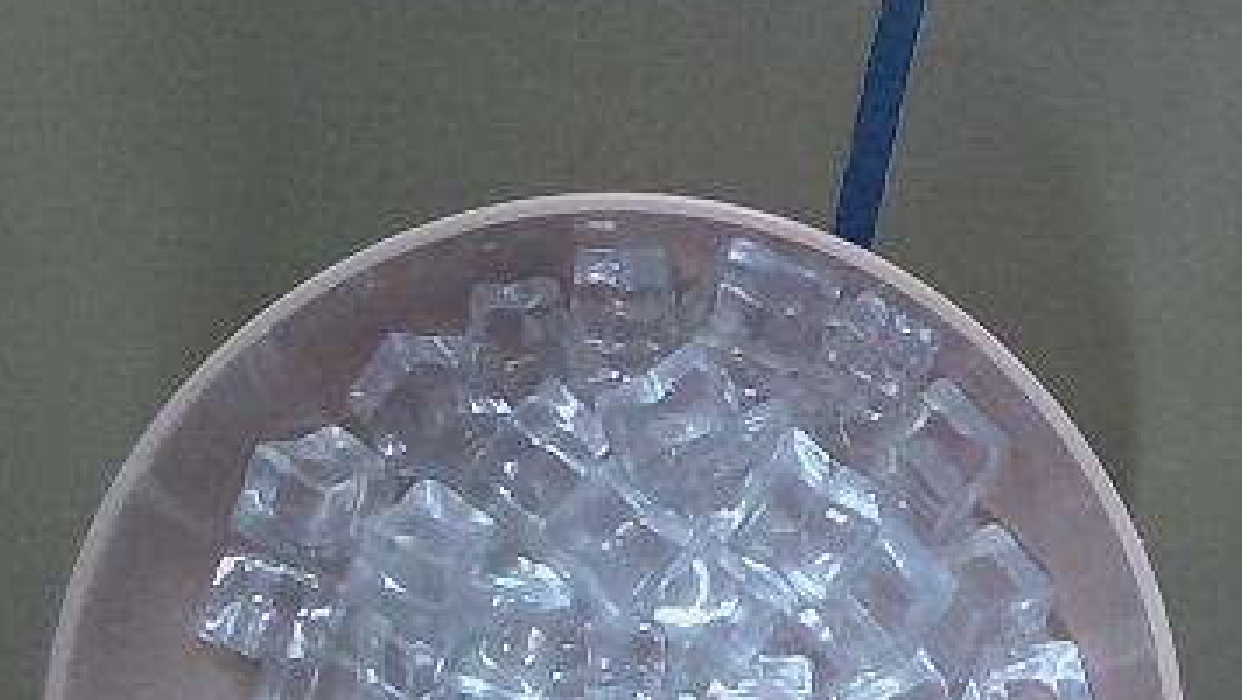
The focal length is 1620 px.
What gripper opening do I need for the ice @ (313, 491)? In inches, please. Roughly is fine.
1 inch.

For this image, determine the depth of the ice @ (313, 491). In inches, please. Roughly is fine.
13 inches.

